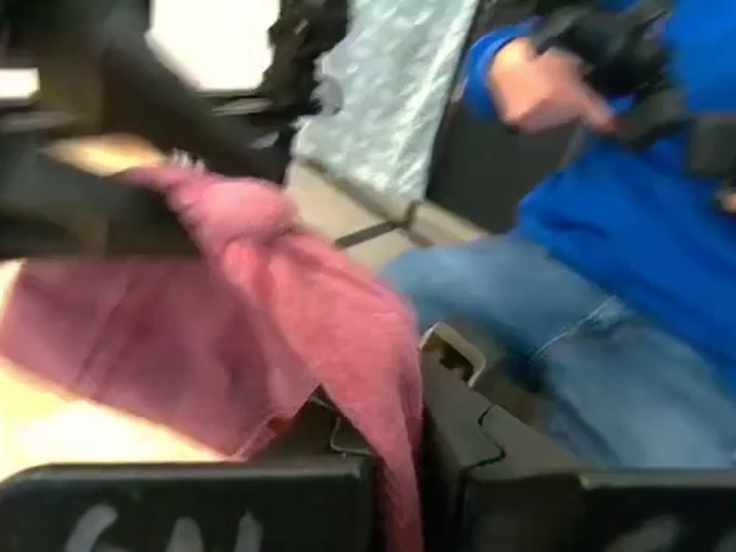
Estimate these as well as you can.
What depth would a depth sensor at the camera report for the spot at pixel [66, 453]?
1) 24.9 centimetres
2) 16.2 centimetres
1) 24.9 centimetres
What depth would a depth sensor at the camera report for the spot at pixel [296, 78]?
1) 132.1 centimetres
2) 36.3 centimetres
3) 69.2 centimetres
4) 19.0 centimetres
3) 69.2 centimetres
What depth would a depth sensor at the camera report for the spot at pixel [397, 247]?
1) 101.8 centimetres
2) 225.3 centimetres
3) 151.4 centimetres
2) 225.3 centimetres
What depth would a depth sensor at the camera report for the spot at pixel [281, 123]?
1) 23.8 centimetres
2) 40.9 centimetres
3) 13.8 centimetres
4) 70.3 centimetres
4) 70.3 centimetres
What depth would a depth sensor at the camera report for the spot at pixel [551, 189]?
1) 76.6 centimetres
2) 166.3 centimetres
1) 76.6 centimetres
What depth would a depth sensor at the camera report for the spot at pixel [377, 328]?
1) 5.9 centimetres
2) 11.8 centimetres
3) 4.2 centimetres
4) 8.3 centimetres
4) 8.3 centimetres
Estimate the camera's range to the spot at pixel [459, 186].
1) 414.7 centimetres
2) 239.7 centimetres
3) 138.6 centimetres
2) 239.7 centimetres
